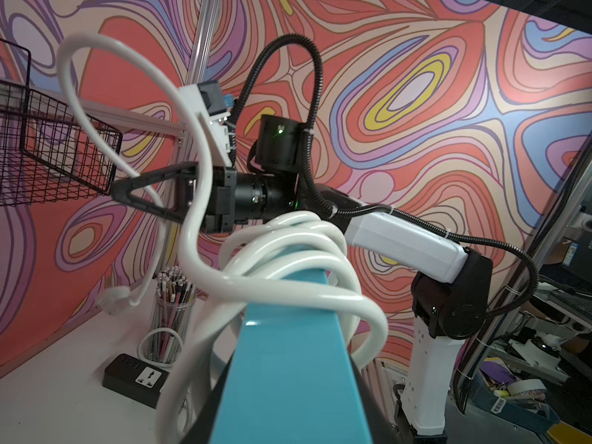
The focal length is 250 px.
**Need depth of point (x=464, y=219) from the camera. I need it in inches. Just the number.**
27.3

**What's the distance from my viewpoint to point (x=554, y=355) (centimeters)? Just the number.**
112.1

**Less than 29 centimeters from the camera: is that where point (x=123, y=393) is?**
no

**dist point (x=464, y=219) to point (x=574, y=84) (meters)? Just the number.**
0.369

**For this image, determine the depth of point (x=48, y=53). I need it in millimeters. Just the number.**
373

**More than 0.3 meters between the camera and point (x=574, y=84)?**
yes

